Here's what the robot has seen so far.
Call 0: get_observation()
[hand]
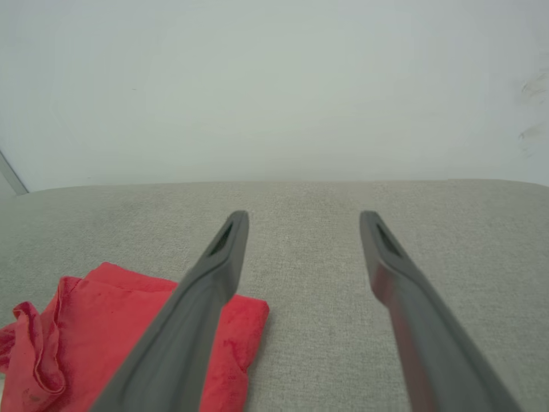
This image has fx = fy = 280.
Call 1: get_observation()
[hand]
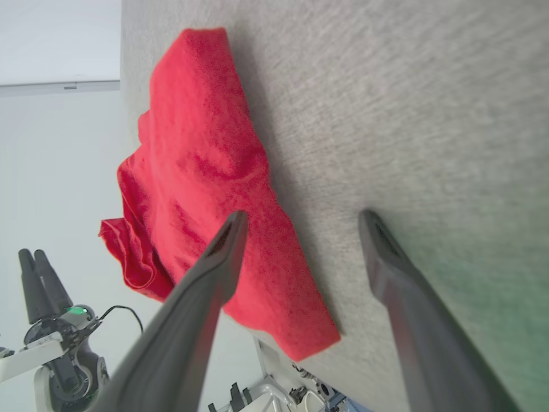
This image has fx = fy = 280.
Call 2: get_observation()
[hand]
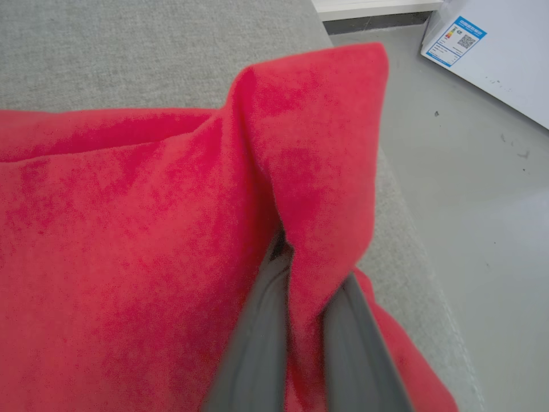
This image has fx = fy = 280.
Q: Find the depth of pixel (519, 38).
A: 50.0cm
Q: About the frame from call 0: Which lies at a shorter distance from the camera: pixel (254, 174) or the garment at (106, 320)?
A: The garment at (106, 320)
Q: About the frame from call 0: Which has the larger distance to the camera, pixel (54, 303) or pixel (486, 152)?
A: Pixel (486, 152)
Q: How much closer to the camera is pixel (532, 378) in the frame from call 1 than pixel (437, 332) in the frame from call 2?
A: 6.4cm
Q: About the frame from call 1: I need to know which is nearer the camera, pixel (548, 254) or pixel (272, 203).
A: Pixel (548, 254)
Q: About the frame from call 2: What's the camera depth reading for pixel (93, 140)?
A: 11.5cm
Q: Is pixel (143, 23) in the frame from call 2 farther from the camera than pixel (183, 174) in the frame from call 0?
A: Nope
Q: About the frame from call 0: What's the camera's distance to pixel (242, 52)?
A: 56.7cm
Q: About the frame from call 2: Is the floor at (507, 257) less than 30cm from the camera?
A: Nope
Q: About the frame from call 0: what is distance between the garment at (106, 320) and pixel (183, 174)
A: 53.7cm
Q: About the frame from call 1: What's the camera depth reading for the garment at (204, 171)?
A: 14.1cm
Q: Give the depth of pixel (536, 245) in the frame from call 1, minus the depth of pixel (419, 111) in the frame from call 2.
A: -53.1cm
